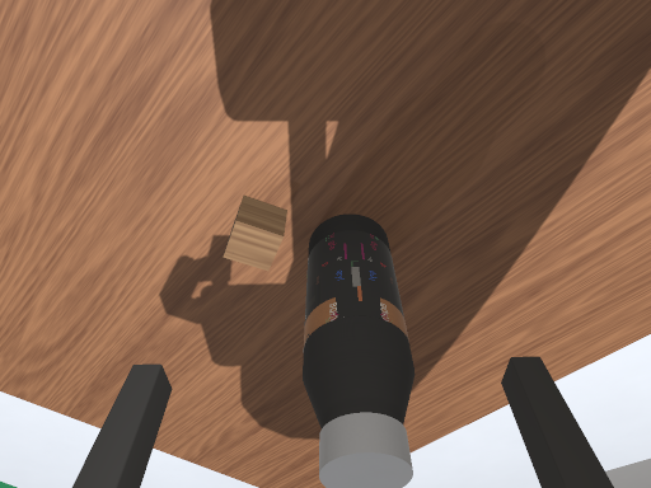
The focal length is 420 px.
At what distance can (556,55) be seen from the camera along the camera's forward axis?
17.2cm

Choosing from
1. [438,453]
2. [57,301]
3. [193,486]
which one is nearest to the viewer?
[57,301]

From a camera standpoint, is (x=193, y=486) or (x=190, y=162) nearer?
(x=190, y=162)

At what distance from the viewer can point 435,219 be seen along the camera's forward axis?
0.722 ft

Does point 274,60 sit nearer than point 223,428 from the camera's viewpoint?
Yes

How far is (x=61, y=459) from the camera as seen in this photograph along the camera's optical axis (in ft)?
1.220

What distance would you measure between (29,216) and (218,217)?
9.7cm

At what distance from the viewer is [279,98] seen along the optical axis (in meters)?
0.182

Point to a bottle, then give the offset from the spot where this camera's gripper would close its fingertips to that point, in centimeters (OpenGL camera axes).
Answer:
(357, 356), offset (0.9, -0.4, -3.3)

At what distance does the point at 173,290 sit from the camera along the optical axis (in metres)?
0.250

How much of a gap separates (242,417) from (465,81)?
0.935ft

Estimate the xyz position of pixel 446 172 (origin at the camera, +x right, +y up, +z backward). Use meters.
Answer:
(0.059, 0.035, -0.204)

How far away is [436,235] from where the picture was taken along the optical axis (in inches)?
8.91

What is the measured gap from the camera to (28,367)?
0.963ft

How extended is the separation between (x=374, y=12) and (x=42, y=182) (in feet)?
0.570

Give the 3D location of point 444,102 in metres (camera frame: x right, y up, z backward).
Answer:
(0.052, 0.062, -0.183)

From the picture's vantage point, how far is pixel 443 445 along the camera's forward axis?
359mm

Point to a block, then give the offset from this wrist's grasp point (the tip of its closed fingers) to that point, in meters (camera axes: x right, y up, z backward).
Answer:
(256, 233), offset (-0.035, 0.040, -0.082)

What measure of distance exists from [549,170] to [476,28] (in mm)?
79
